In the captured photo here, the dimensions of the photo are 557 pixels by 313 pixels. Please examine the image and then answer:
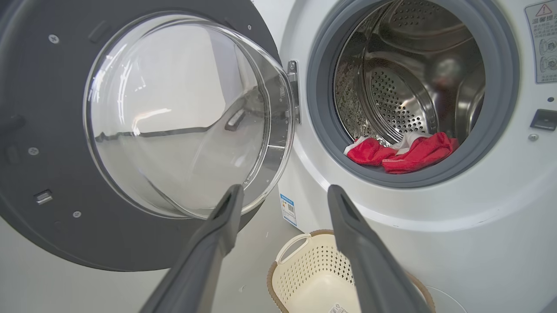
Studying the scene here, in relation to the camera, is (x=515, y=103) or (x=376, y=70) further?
(x=376, y=70)

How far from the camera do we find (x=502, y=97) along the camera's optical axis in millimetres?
233

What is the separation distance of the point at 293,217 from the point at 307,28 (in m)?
0.522

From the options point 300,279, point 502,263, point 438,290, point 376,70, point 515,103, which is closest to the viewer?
point 515,103

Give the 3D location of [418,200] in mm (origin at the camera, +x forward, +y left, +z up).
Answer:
(362, -242, -77)

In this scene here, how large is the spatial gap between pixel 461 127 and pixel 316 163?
391mm

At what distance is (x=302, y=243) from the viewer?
516mm

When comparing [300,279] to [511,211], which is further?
[300,279]

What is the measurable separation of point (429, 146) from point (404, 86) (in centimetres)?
32.4

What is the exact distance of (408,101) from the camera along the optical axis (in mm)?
635

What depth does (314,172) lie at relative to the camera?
0.525 m

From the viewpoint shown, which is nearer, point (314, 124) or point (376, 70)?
point (314, 124)

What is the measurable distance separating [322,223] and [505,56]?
1.555 ft

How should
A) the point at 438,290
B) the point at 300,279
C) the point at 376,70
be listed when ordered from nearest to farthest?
the point at 438,290, the point at 300,279, the point at 376,70

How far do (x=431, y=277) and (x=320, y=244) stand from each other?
231mm

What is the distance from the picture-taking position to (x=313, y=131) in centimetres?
49.2

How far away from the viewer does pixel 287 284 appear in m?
0.492

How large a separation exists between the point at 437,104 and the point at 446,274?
1.459 feet

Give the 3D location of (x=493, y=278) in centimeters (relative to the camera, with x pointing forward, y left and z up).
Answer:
(29.4, -31.6, -18.0)

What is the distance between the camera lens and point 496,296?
0.299 metres

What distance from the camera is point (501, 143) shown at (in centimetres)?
25.3

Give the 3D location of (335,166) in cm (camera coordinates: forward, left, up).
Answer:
(48.1, -13.0, -2.5)

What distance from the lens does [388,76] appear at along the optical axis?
63.8 cm
